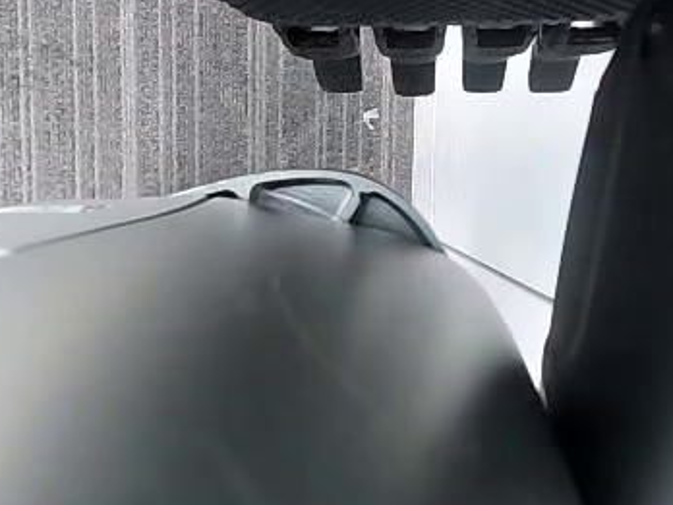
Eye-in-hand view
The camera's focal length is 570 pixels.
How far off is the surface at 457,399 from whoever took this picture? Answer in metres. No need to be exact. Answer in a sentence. From the lens, the surface at 457,399 is about 0.07 metres away.
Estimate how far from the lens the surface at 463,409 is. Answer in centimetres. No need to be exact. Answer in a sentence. The distance between the lens and the surface at 463,409 is 7 centimetres.
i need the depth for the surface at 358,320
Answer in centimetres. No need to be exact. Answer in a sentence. The range from the camera to the surface at 358,320 is 9 centimetres.
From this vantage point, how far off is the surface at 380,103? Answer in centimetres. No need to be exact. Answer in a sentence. The surface at 380,103 sits 57 centimetres from the camera.
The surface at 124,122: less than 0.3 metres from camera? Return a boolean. False
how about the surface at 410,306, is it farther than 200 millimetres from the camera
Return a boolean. False
